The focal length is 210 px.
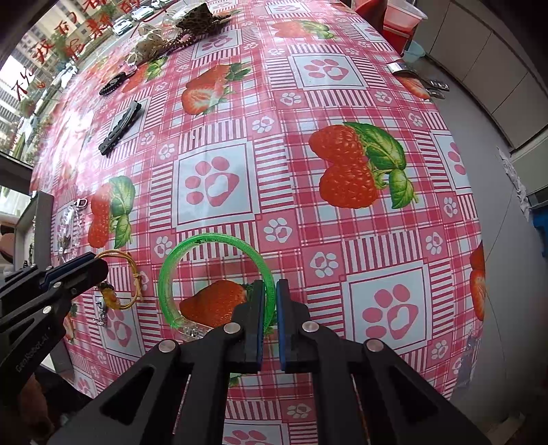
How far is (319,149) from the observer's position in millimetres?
159

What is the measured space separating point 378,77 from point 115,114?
357mm

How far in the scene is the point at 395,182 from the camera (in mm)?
146

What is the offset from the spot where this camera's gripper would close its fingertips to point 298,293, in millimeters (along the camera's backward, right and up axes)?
(-14, 20, -6)

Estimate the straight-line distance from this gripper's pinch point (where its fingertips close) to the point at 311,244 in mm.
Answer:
45

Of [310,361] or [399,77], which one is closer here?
[310,361]

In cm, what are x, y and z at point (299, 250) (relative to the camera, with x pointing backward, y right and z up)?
(-14.8, 2.2, -1.2)

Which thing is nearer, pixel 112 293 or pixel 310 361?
pixel 310 361

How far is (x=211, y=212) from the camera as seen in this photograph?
0.162m

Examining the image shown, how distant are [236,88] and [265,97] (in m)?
0.040

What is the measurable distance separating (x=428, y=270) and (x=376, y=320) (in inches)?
2.35

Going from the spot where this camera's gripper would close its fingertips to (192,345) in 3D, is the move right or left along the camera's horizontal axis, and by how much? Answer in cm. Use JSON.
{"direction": "left", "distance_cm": 3.0}

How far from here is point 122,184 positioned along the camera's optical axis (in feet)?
0.603

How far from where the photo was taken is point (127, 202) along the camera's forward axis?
179mm

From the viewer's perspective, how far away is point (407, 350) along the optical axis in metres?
0.123

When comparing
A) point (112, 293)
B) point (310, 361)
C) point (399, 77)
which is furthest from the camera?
point (399, 77)

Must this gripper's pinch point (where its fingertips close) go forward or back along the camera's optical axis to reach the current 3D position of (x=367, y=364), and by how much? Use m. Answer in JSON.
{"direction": "back", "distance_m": 0.073}

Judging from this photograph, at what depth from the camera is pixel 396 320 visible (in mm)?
130

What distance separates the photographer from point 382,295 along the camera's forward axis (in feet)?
0.445

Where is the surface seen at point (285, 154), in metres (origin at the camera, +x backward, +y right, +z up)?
(-0.160, 0.014, 0.063)

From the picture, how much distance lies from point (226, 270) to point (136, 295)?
3.68 inches

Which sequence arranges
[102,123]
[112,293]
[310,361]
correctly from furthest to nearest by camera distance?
[102,123] > [112,293] > [310,361]

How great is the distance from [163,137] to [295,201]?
155mm

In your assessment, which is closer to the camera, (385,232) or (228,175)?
(385,232)

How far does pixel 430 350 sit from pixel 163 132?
1.096ft

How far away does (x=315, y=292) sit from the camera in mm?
142

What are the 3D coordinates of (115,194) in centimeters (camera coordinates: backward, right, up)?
(-18.3, -16.8, 4.3)
